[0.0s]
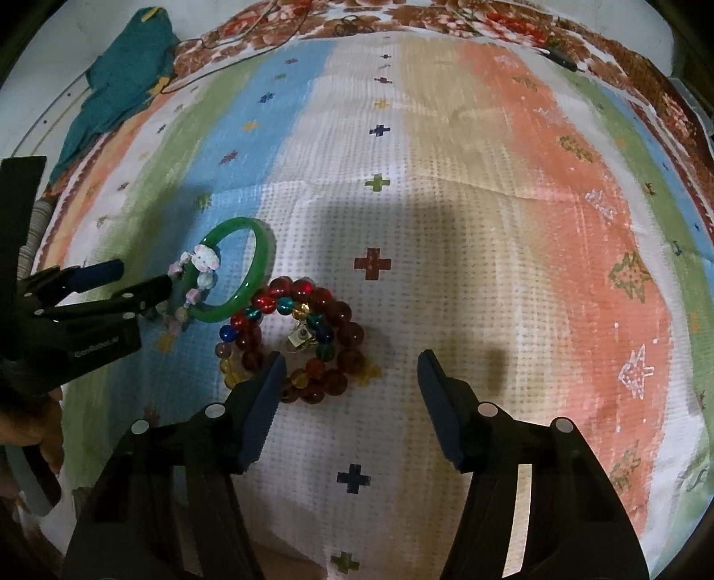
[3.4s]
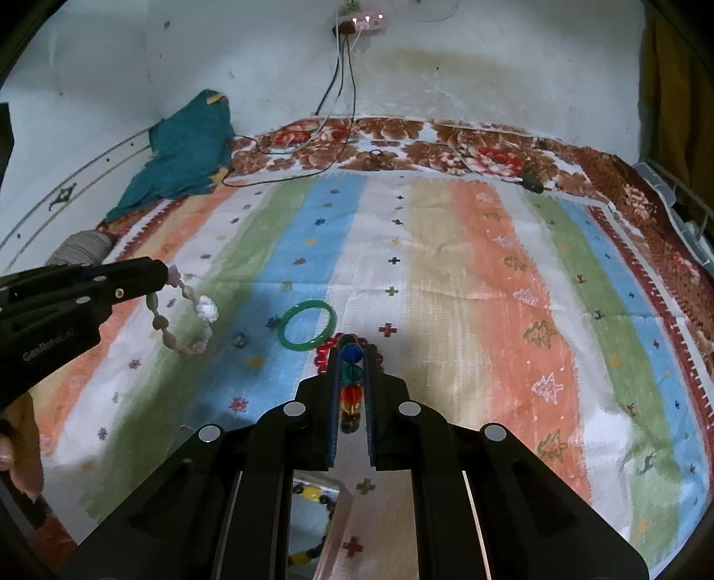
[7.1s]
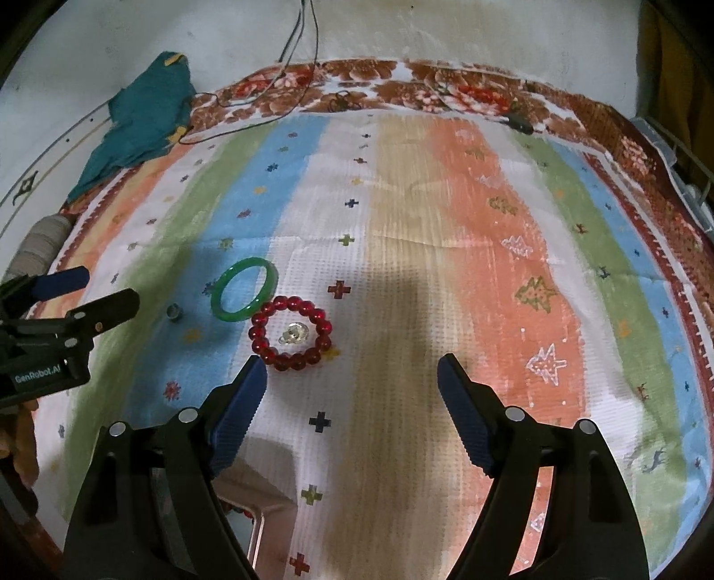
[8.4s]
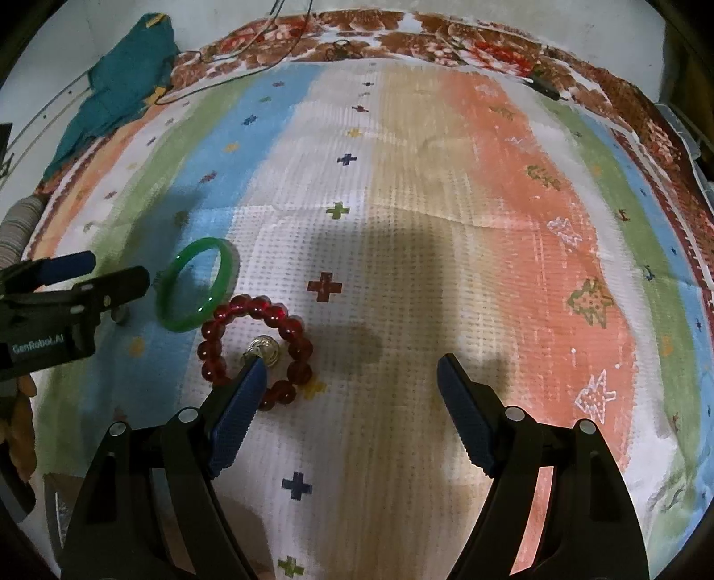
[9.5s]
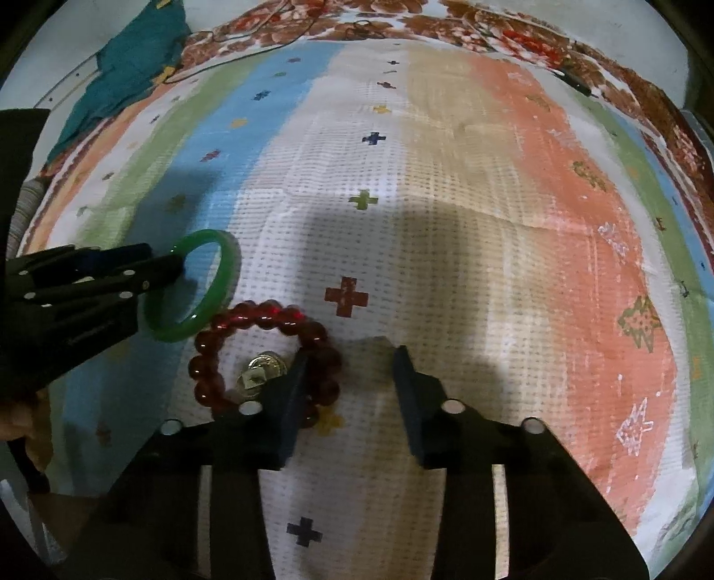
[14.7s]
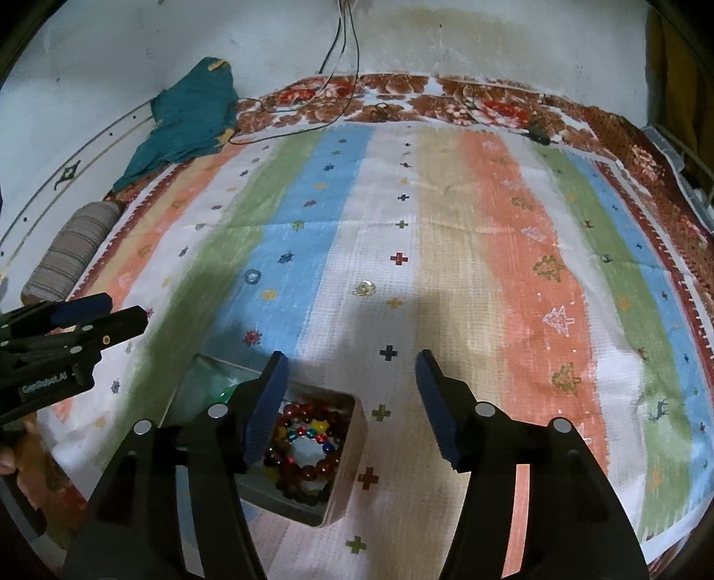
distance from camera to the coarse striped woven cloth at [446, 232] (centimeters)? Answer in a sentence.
The image puts the coarse striped woven cloth at [446, 232] at a depth of 32.7cm.
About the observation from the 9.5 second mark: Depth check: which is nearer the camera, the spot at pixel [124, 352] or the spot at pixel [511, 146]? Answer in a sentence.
In the comparison between the spot at pixel [124, 352] and the spot at pixel [511, 146], the closer to the camera is the spot at pixel [124, 352].
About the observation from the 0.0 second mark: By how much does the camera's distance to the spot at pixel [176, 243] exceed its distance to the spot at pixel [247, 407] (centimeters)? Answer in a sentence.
From the viewpoint, the spot at pixel [176, 243] is farther than the spot at pixel [247, 407] by approximately 10.9cm.
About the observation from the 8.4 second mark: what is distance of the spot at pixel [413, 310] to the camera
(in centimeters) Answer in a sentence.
Measured from the camera, the spot at pixel [413, 310] is 15.4cm away.
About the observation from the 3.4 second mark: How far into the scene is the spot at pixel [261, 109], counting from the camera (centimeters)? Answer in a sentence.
The spot at pixel [261, 109] lies at roughly 83.4cm from the camera.
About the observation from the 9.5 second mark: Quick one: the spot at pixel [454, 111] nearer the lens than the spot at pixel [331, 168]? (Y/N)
N
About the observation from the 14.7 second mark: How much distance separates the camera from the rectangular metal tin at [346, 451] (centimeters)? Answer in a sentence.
Measured from the camera, the rectangular metal tin at [346, 451] is 14.0cm away.
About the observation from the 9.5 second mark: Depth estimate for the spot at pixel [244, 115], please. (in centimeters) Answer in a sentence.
The distance from the camera to the spot at pixel [244, 115] is 21.8cm.
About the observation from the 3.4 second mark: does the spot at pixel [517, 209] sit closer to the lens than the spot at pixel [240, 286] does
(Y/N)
N
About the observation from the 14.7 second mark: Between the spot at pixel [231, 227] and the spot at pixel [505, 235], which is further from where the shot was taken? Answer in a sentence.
Of the spot at pixel [505, 235] and the spot at pixel [231, 227], the one sitting further away is the spot at pixel [231, 227].
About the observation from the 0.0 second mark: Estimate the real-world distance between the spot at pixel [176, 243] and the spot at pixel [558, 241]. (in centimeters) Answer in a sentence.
distance from the spot at pixel [176, 243] to the spot at pixel [558, 241] is roughly 28.2cm
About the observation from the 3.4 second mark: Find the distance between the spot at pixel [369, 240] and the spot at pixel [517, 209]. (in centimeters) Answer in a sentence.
Measured in 3D, the distance from the spot at pixel [369, 240] to the spot at pixel [517, 209] is 33.8cm.
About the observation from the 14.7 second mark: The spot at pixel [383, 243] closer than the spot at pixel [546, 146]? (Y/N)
Y
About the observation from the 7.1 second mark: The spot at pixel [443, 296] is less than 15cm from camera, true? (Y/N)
N
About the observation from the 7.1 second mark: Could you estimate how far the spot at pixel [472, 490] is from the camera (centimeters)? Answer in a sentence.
Relative to the camera, the spot at pixel [472, 490] sits at a depth of 14.2cm.
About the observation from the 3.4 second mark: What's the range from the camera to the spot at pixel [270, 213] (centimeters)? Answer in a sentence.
The distance between the lens and the spot at pixel [270, 213] is 52.5cm.
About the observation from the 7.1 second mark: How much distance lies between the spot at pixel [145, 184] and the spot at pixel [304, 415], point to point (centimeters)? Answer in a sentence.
The real-world distance between the spot at pixel [145, 184] and the spot at pixel [304, 415] is approximately 59.1cm.
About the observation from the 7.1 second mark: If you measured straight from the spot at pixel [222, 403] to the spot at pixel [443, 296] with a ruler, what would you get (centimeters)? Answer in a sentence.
The actual distance between the spot at pixel [222, 403] and the spot at pixel [443, 296] is close to 19.8cm.
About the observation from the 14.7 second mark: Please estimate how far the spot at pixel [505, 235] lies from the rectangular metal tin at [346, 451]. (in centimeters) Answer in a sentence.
The distance separating the spot at pixel [505, 235] and the rectangular metal tin at [346, 451] is roughly 31.2cm.
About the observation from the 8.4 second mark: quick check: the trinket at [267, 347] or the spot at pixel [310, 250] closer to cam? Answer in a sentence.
The trinket at [267, 347] and the spot at pixel [310, 250] differ in depth, and the closer of them is the trinket at [267, 347].
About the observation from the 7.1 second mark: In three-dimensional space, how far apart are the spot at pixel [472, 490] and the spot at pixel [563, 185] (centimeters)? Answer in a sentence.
The spot at pixel [472, 490] and the spot at pixel [563, 185] are 46.5cm apart.
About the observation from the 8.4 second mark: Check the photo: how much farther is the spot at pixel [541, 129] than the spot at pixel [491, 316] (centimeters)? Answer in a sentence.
The distance from the camera to the spot at pixel [541, 129] minus the distance to the spot at pixel [491, 316] comes out to 11.1cm.
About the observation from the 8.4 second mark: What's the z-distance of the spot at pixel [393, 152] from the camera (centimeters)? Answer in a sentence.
From the lens, the spot at pixel [393, 152] is about 22.1cm away.
